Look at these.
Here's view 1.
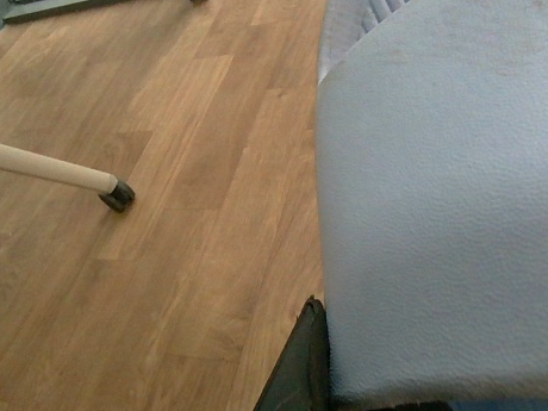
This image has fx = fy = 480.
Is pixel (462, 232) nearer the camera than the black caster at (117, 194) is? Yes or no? yes
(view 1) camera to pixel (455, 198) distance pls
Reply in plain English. I'd estimate 65mm.
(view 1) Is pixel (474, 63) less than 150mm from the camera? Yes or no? yes
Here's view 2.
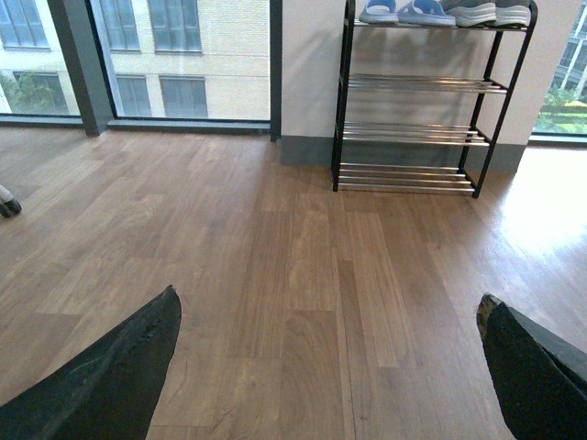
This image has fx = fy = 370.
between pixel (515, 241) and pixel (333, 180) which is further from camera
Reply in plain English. Farther: pixel (333, 180)
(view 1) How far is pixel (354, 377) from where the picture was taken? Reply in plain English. Approximately 70mm.
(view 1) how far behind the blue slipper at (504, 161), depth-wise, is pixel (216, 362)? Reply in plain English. My estimate is 521mm.
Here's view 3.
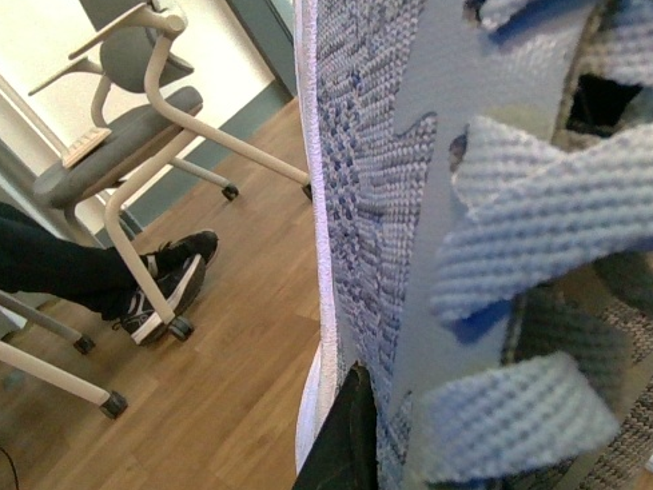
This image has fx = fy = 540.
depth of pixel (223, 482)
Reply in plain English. Maybe 870mm.
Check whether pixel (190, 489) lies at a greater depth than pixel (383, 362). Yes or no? yes
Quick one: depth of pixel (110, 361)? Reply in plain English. 1501mm from the camera.
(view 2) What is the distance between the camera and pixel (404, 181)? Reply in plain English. Close to 1336mm.
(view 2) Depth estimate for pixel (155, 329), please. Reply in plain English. It's 83mm away.
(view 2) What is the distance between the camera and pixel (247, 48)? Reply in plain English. 1656mm, roughly.
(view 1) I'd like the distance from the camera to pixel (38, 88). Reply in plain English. Maybe 1247mm.
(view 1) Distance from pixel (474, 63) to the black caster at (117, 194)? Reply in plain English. Around 777mm, point to point.
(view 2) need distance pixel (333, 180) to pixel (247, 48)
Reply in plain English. They're about 802mm apart.
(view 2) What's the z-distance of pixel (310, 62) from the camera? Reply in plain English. It's 1241mm away.
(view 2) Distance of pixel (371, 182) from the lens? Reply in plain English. It's about 1325mm away.
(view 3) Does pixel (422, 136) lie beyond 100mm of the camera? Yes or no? no
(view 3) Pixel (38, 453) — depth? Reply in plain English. Roughly 1281mm.
